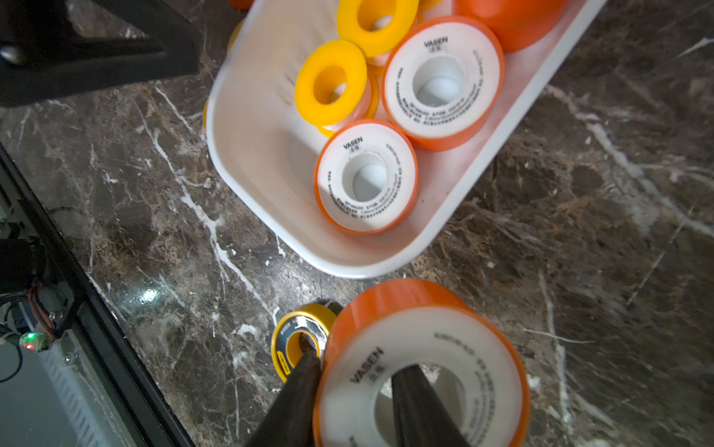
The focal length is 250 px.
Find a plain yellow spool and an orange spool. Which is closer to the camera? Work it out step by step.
Plain yellow spool: pixel (368, 41), depth ≈ 16.9 cm
Orange spool: pixel (417, 312), depth ≈ 7.7 cm
Compare the depths: 7.7 < 16.9
Closer to the camera: orange spool
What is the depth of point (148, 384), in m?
0.259
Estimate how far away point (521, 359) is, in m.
0.154
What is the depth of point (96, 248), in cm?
30.3
